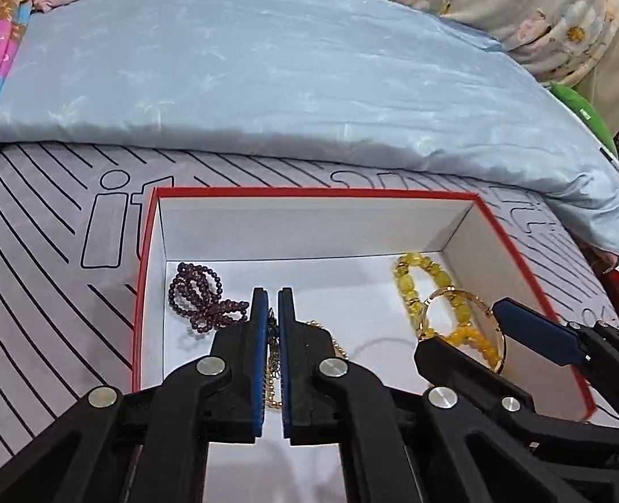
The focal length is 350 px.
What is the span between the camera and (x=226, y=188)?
189 mm

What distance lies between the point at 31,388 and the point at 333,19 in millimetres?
800

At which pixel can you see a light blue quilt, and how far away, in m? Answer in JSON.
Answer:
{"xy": [272, 63], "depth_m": 0.396}

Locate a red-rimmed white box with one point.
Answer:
(157, 292)

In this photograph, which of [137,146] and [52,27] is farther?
[52,27]

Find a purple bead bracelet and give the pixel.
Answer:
(197, 295)

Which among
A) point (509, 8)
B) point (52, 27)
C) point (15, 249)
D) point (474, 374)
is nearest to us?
point (474, 374)

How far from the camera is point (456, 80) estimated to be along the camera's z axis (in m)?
0.546

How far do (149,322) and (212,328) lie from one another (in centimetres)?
5.6

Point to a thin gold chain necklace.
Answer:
[272,372]

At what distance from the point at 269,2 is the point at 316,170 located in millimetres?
574

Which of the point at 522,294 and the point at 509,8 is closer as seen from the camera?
the point at 522,294

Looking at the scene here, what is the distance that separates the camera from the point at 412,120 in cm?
36.8

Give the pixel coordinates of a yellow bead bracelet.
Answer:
[408,279]

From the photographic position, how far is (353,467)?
2.21 inches

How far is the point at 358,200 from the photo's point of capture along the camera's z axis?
21.9 centimetres

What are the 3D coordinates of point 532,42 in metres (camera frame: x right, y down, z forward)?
(0.794, -0.666, 0.862)

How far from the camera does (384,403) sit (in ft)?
0.231

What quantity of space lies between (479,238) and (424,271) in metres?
0.050

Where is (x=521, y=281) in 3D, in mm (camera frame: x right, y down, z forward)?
(145, 25, 208)

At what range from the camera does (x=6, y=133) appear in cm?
22.9

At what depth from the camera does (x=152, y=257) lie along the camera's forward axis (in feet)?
0.545

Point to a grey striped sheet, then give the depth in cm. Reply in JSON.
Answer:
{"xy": [15, 292], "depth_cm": 17.1}
